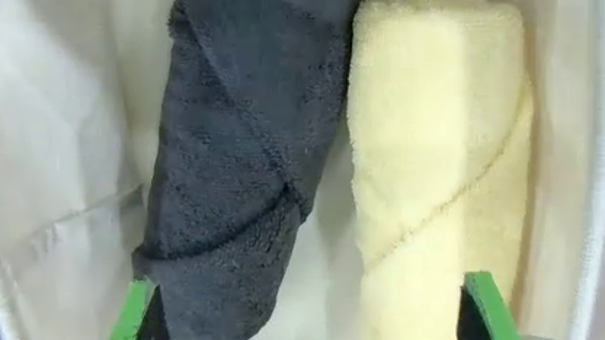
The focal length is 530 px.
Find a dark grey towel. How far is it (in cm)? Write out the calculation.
Location: (247, 121)
Opposite edges: (160, 125), (325, 149)
Apparent size = √((325 - 160)² + (149 - 125)²) = 167 px
Actual size ≈ 7.5 cm
Depth = focal length · actual size / apparent size = 530 · 7.5 / 167 = 23.8 cm
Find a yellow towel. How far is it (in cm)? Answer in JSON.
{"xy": [444, 193], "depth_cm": 20.9}
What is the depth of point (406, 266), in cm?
22.3
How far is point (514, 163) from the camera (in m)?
0.21
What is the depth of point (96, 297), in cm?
25.4
